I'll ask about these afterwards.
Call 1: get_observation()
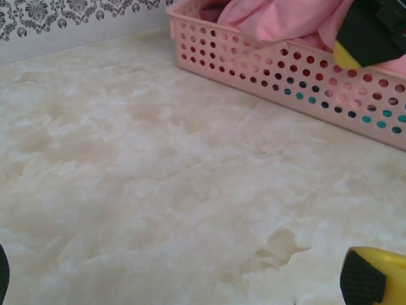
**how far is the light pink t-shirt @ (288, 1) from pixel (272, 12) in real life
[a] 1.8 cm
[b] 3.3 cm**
a

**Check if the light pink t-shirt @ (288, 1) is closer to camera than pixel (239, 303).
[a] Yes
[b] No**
b

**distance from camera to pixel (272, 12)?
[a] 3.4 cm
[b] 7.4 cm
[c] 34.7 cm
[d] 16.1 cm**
c

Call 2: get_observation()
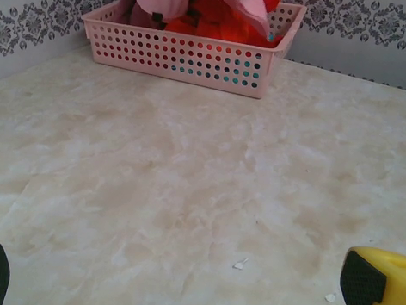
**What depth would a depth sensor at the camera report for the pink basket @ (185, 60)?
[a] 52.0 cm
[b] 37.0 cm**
a

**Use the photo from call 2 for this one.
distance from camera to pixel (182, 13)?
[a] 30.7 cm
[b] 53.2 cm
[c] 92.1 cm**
b

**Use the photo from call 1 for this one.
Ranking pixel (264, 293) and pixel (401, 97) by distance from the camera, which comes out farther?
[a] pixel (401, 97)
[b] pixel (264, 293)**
a

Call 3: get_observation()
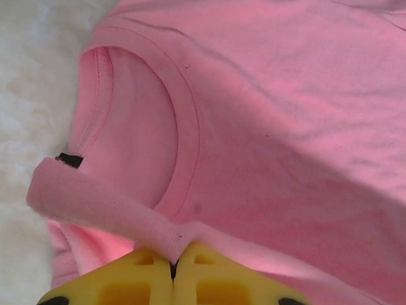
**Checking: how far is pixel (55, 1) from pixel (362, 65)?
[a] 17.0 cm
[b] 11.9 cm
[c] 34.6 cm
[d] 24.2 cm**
d

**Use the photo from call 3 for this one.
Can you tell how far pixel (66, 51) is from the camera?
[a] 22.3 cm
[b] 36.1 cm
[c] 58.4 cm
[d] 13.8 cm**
a

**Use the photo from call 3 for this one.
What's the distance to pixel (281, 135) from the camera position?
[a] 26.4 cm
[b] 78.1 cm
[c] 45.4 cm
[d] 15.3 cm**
a

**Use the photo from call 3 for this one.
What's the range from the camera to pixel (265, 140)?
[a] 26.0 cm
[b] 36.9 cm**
a

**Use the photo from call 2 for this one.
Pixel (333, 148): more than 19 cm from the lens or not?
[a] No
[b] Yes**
b

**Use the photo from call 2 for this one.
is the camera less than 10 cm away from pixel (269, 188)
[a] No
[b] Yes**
a

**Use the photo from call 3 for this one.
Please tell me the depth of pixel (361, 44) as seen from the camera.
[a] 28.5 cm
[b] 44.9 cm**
a

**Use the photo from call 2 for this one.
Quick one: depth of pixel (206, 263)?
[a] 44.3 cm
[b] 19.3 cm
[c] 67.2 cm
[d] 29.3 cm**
d

